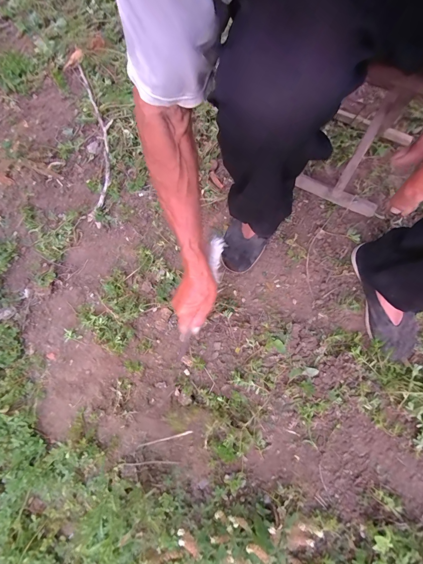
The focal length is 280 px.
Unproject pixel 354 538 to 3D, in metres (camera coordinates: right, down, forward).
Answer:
(0.262, 0.472, 0.509)

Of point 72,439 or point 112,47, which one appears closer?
point 72,439

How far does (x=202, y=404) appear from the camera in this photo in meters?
0.566

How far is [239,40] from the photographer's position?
0.213m

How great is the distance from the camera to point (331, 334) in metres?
0.598

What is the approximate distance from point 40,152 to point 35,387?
0.621 meters

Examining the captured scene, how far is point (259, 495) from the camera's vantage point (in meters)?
0.535

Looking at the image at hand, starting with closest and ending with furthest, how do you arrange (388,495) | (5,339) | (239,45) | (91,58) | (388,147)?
(239,45) → (388,495) → (5,339) → (388,147) → (91,58)

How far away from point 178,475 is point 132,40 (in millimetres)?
670

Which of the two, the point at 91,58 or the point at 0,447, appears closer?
the point at 0,447

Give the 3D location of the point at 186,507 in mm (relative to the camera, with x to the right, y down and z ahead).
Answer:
(-49, 431, 529)

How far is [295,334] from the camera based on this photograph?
1.949ft

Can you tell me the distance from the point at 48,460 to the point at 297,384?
51.4 centimetres

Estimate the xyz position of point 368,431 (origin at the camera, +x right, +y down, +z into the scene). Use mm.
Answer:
(320, 304, 563)

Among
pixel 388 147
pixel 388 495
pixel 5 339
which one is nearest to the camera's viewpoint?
pixel 388 495

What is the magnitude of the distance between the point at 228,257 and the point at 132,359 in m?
0.308

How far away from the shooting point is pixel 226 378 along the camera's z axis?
0.587 meters

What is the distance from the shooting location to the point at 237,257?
623mm

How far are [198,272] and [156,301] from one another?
0.203m

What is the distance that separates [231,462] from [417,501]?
1.187 ft

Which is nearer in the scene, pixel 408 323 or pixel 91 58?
pixel 408 323

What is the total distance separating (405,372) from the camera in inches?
22.80

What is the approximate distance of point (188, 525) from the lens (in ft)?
1.705
